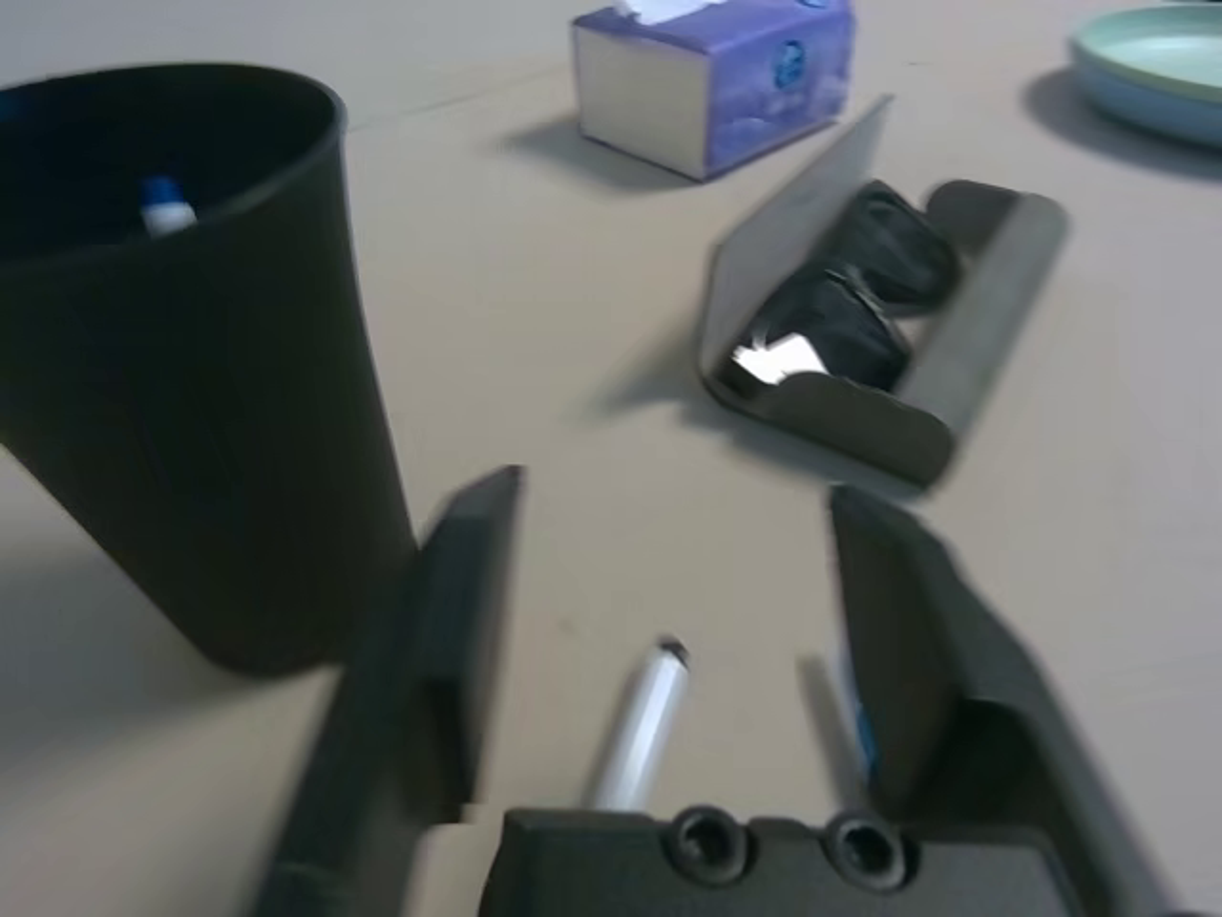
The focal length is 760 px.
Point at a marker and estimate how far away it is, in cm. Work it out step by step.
Location: (638, 740)
Opposite edges: (623, 720), (666, 734)
Size in pixels = √((666 - 623)² + (734 - 720)²) = 45 px
Real size ≈ 1.1 cm
Distance from the camera = focal length × real size / size in pixels = 760 × 1.1 / 45 = 18.6 cm
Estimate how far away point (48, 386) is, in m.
0.119
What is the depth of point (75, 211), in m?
0.157
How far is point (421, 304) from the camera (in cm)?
31.8
